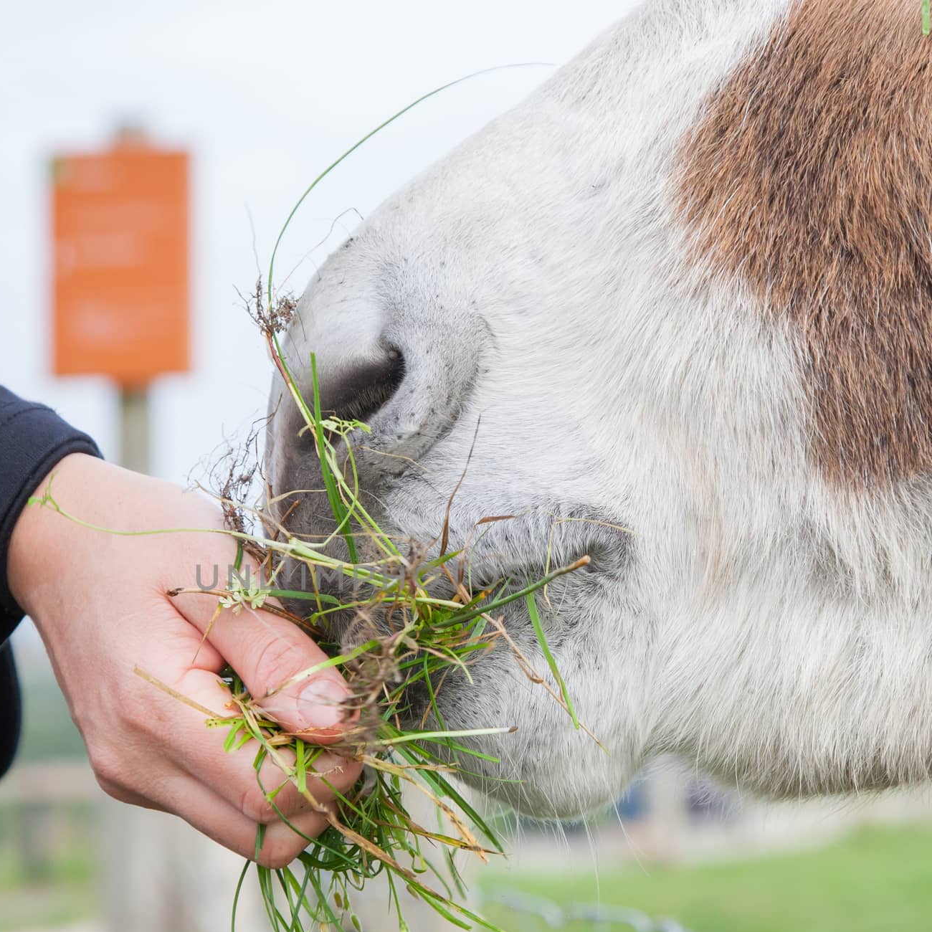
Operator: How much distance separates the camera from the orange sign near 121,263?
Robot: around 3.24 m
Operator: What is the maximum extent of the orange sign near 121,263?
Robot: around 0.40 m
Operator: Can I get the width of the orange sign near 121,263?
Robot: around 0.22 m
